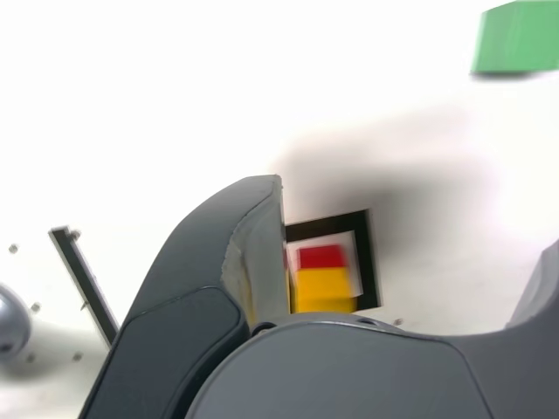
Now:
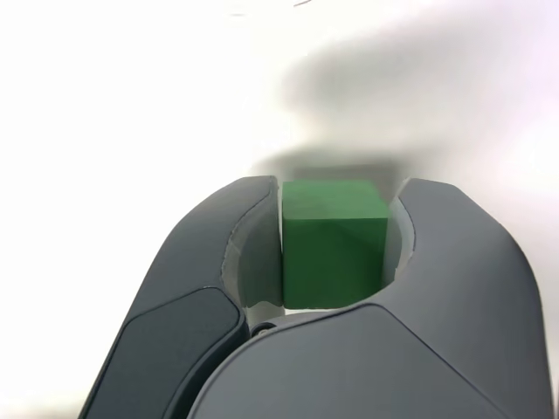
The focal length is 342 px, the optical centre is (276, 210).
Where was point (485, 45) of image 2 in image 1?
out of view
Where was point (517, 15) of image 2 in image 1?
out of view
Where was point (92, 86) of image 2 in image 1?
out of view
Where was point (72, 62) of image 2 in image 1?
out of view
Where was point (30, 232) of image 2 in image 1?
[229, 88]
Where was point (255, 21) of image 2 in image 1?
out of view
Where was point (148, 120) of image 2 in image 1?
out of view
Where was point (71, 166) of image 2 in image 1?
[280, 31]
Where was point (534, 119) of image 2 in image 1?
out of view
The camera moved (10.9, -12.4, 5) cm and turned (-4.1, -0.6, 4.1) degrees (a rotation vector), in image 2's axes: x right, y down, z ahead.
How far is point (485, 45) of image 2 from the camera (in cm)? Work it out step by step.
Same point in image 1: out of view, so can't triangulate
Estimated depth ≈ 16.2 cm
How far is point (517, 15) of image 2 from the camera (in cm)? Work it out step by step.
Same point in image 1: out of view, so can't triangulate
Estimated depth ≈ 15.7 cm
